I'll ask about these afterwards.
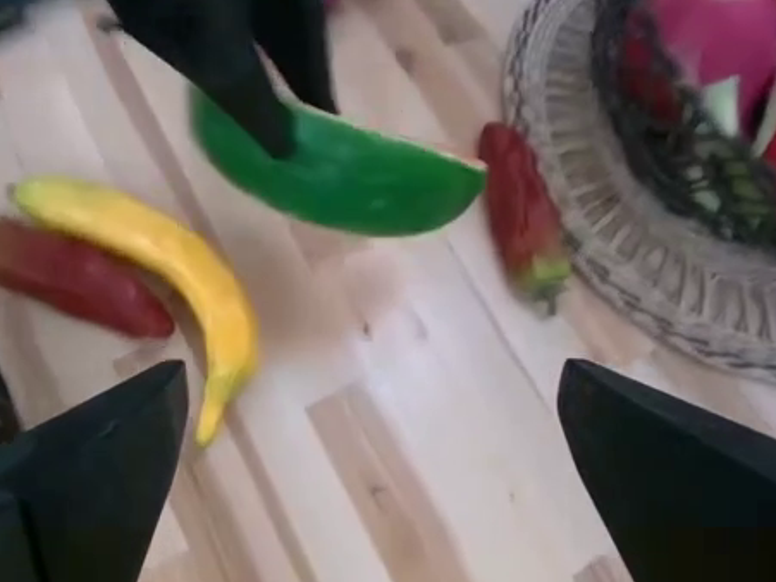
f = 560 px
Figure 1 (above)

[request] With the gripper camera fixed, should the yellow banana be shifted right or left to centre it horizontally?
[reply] right
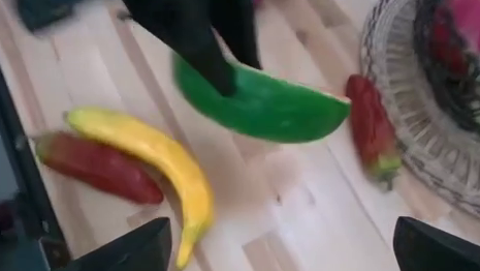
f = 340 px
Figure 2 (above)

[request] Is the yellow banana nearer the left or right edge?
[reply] left
